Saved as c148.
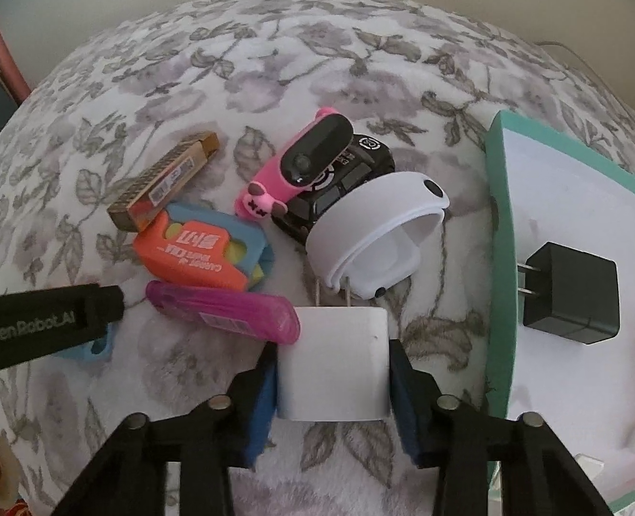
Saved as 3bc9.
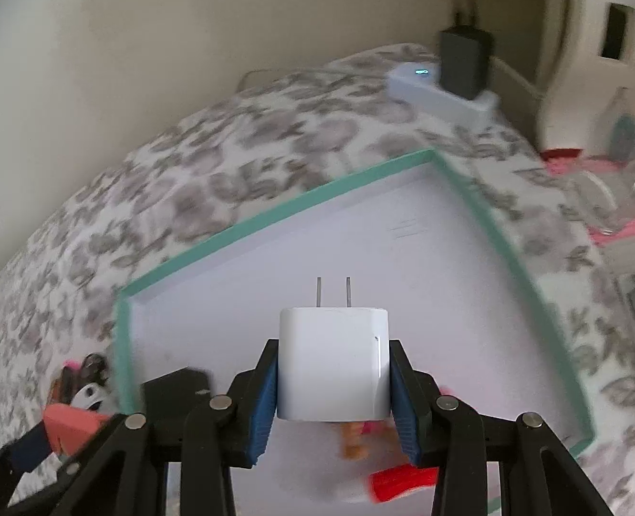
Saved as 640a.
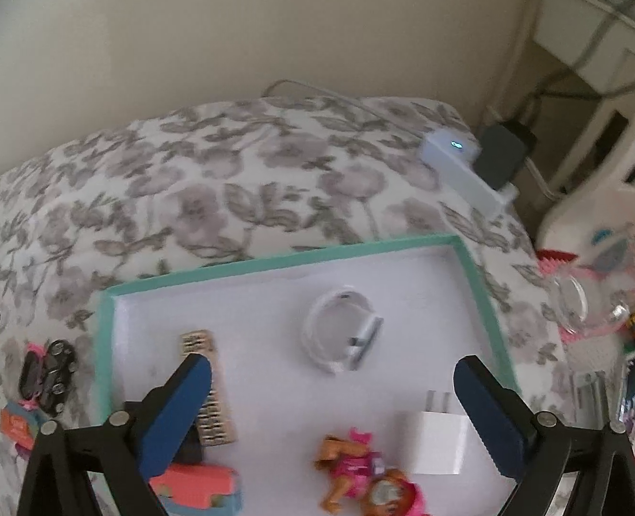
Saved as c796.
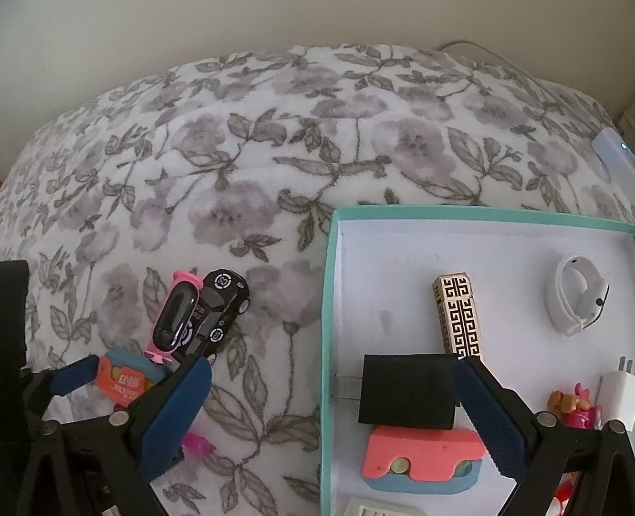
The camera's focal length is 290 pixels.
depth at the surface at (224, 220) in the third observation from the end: 26.0 cm.
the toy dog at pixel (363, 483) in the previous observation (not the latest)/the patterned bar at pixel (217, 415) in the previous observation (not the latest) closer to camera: The toy dog.
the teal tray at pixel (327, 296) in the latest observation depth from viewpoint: 16.2 cm.
